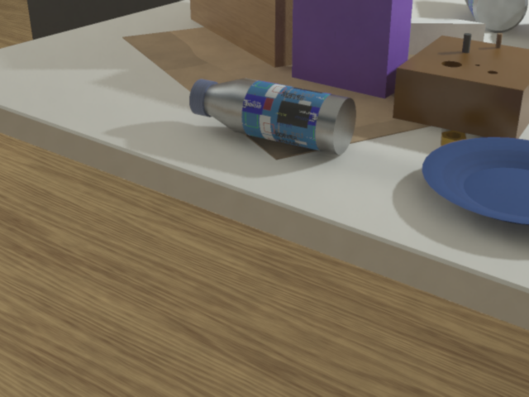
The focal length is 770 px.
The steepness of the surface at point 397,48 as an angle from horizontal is 90°.
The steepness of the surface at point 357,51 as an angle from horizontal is 90°.
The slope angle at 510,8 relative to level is 90°.
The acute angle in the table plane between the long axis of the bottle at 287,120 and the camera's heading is 61°.
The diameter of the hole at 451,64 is 2 cm.
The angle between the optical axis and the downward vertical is 62°.
